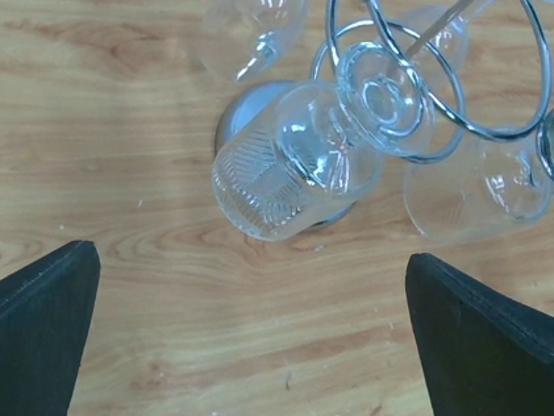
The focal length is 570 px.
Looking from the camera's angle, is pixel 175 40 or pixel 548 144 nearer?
pixel 548 144

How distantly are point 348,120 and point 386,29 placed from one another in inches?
1.89

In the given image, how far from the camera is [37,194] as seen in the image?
0.425 m

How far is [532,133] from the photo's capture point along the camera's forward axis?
327 millimetres

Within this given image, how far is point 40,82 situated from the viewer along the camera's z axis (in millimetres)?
451

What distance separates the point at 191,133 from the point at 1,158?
0.156m

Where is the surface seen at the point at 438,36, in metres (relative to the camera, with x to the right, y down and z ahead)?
(0.119, -0.127, 0.418)

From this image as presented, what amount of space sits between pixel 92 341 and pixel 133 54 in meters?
0.247

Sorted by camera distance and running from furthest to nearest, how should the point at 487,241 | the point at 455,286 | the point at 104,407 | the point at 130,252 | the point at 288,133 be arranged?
the point at 487,241
the point at 130,252
the point at 104,407
the point at 288,133
the point at 455,286

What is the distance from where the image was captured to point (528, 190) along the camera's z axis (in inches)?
13.94

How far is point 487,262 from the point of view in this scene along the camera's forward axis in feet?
1.964

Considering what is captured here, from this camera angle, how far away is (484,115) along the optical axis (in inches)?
26.17

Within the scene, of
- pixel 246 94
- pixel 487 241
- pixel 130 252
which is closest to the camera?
pixel 130 252

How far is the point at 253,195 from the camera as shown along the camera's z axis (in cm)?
29.9

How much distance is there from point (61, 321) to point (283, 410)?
0.368 metres

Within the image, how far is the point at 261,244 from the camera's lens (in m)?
0.494

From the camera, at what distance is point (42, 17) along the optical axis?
1.534ft

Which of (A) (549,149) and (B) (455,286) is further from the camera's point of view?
(A) (549,149)

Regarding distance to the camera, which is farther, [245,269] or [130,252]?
[245,269]

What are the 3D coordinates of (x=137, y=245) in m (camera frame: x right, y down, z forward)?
(-0.111, 0.029, 0.447)

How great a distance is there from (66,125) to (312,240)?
0.765 feet

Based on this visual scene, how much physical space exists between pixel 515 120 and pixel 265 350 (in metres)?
0.426

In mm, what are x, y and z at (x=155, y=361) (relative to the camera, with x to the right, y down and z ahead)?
(-92, 115, 427)
